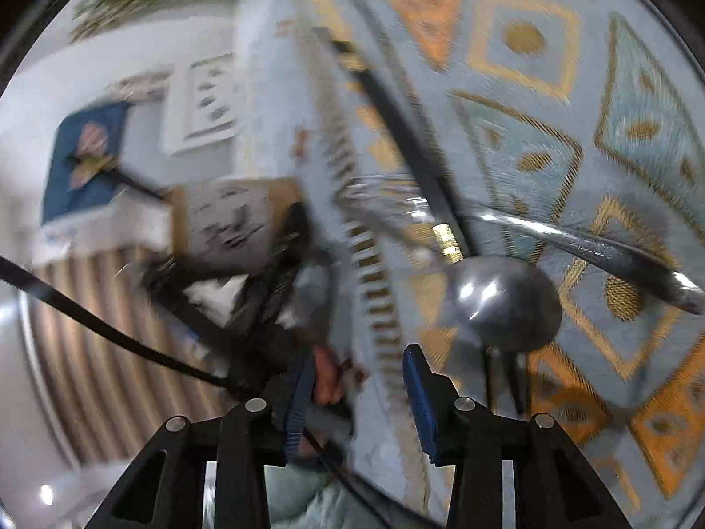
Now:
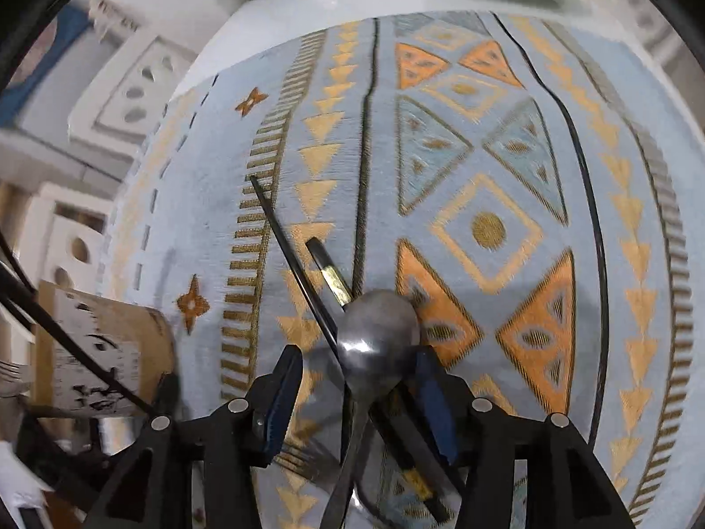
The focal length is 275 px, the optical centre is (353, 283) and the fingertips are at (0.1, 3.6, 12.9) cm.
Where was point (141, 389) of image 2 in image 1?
[272, 221]
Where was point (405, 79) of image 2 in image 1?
out of view
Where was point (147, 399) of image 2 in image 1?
[277, 230]
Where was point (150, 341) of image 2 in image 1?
[276, 186]
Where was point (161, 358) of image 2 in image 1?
[288, 195]
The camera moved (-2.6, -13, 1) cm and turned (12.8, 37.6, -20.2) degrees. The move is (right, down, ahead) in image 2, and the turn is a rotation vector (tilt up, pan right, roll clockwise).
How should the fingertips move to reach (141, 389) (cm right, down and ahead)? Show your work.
Match in image 1: (272, 221)
Lens distortion: too large to triangulate
Depth ≈ 14.2 cm
Right of the camera ≈ -15.2 cm
Down from the camera ≈ 7.6 cm
From the fingertips = (right, down, depth) − fingertips = (-15.2, 7.6, 14.2) − (0.1, 3.6, 12.9) = (-15.3, 4.0, 1.3) cm
Between the fingers? no
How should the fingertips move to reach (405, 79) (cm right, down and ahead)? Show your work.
Match in image 1: out of view, so can't triangulate
Depth ≈ 16.1 cm
Right of the camera ≈ 3.9 cm
Down from the camera ≈ -15.3 cm
From the fingertips = (right, down, depth) − fingertips = (3.9, -15.3, 16.1) − (0.1, 3.6, 12.9) = (3.8, -18.9, 3.2) cm
Between the fingers? no
